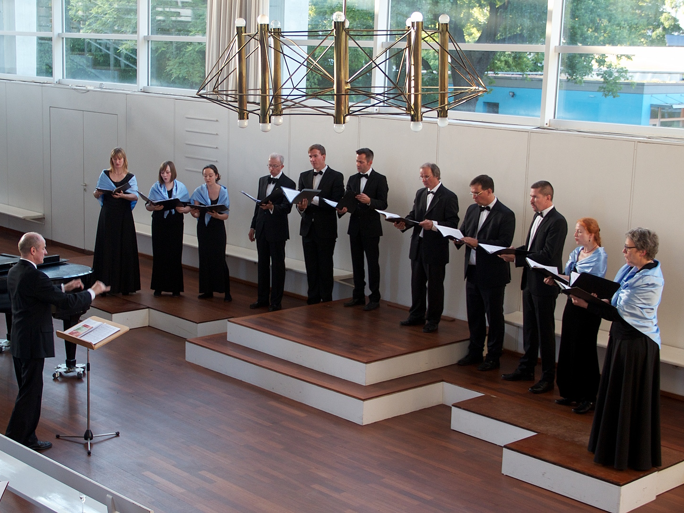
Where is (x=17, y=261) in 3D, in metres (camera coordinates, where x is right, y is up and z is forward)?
(-2.83, -0.04, 7.25)

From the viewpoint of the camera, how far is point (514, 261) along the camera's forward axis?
24.1ft

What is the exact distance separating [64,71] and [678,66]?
9.78 m

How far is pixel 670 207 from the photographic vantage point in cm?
693

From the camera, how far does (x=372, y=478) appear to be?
18.8 ft

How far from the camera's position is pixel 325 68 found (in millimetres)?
10232

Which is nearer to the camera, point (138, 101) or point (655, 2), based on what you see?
point (655, 2)

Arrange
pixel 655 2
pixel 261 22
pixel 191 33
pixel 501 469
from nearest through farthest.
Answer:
pixel 261 22
pixel 501 469
pixel 655 2
pixel 191 33

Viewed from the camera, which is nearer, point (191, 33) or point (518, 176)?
point (518, 176)

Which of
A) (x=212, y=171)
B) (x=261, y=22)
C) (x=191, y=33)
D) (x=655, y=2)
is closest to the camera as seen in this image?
(x=261, y=22)

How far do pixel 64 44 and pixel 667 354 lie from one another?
10583mm

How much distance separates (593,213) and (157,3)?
24.1 ft

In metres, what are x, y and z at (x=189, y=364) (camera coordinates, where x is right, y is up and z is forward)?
(-1.47, -1.04, 8.07)

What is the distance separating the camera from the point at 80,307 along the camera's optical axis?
5972 millimetres

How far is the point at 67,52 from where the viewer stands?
1341 centimetres

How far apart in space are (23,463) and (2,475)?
11.7 inches

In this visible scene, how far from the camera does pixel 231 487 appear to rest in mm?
5533

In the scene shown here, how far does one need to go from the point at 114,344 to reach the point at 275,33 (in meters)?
5.62

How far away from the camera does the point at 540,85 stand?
26.8ft

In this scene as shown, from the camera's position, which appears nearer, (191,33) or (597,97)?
(597,97)

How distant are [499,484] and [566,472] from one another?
465 millimetres

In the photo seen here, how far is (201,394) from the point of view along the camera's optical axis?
23.7ft

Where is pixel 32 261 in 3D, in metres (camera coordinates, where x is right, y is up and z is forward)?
(-2.14, -0.03, 5.75)
